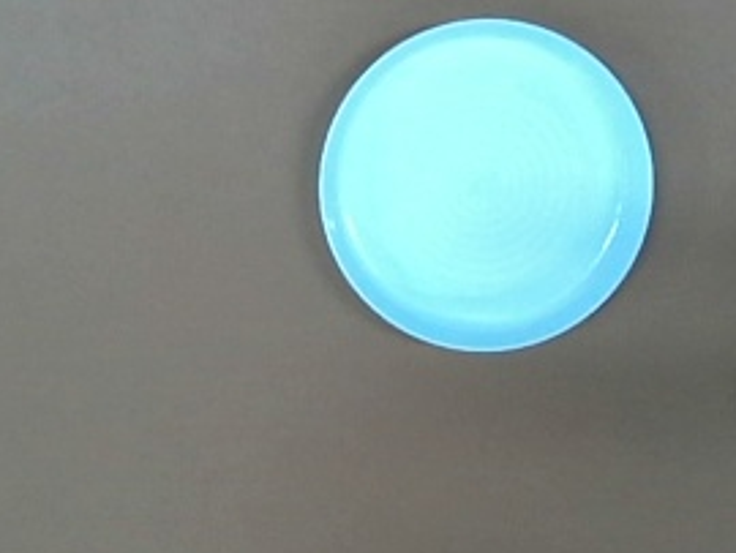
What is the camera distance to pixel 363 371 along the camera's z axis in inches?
24.49

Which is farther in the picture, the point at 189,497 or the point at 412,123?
the point at 189,497

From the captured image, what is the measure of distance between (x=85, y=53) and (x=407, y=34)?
0.182m

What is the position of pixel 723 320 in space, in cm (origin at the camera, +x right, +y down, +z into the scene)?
(20.8, 2.5, 61.6)

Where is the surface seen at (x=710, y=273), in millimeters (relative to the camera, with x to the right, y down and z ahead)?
(199, -2, 611)

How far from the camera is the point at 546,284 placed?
606mm

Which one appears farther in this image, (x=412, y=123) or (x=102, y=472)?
(x=102, y=472)

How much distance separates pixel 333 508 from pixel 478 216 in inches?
7.63

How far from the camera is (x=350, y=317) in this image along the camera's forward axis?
61.7 cm

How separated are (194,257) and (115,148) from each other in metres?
0.077

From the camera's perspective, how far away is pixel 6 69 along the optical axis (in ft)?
1.947

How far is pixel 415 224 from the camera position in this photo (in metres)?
0.604

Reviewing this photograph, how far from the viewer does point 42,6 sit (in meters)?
0.588

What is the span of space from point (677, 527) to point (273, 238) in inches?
11.66

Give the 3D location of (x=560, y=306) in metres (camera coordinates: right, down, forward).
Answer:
(0.109, 0.017, 0.603)

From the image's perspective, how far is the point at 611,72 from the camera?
59.2cm

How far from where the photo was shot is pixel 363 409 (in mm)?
626

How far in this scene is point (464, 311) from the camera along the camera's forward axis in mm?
609

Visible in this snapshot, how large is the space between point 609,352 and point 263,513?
8.89 inches

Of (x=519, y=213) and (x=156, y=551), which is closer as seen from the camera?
(x=519, y=213)

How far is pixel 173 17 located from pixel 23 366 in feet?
0.725
